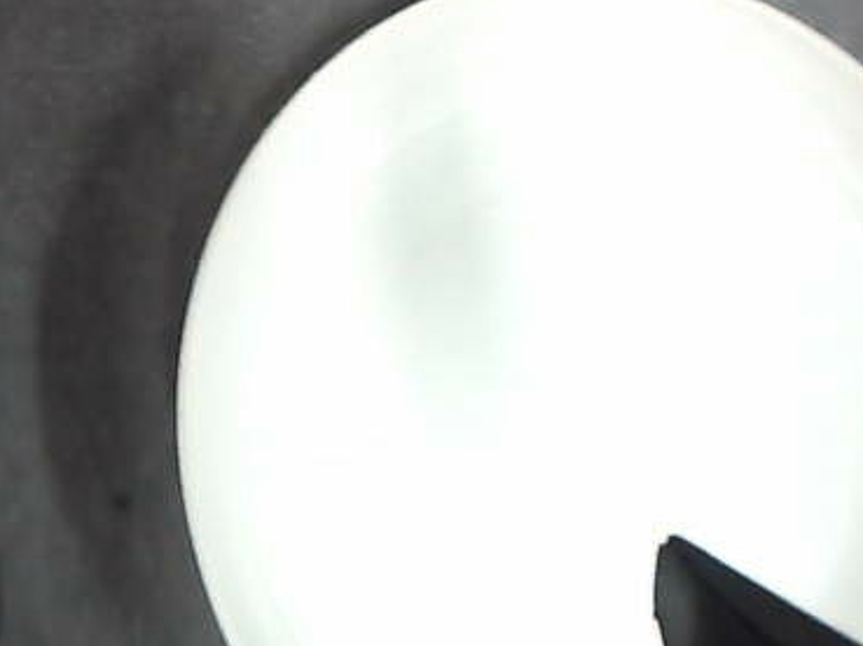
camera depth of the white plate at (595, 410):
26cm
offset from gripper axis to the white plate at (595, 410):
right: 6cm and down: 4cm
